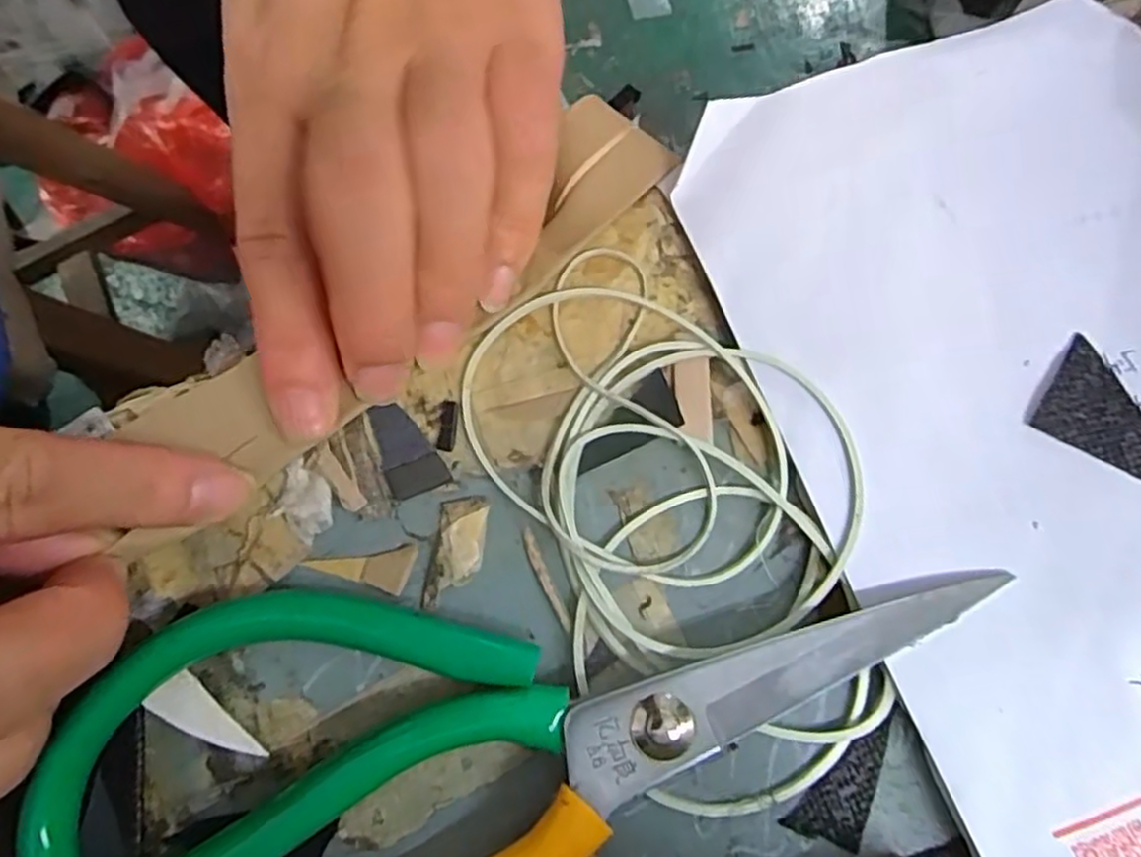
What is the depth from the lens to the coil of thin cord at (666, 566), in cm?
15.7
